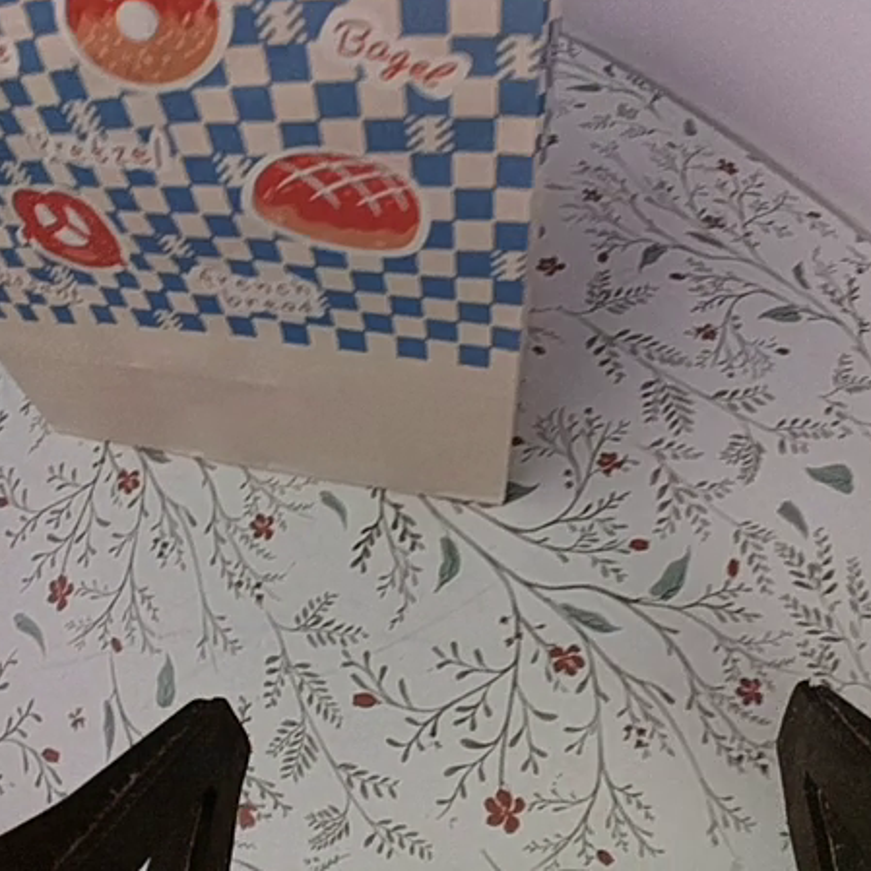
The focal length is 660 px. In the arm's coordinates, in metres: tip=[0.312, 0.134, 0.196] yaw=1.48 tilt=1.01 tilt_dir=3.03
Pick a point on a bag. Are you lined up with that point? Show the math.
Bag: pixel (214, 177)
Going straight down, the gripper lands at: (497, 763)
Offset right in the picture ≈ -0.085 m
Offset up in the picture ≈ 0.147 m
Picture right, in the arm's axes = (cos(yaw), sin(yaw)) = (cos(1.48), sin(1.48)) = (0.091, 0.996)
Picture up, in the arm's axes = (-sin(yaw), cos(yaw)) = (-0.996, 0.091)
Move = offset right × picture right + offset up × picture up = -0.085 × (0.091, 0.996) + 0.147 × (-0.996, 0.091) = (-0.154, -0.071) m
Goal = tip + move = (0.312, 0.134) + (-0.154, -0.071) = (0.158, 0.063) m
Distance to move = √((-0.154)² + (-0.071)²) = 0.170 m
Lined up (within 0.02 m)? 0.170 ≥ 0.02, so no
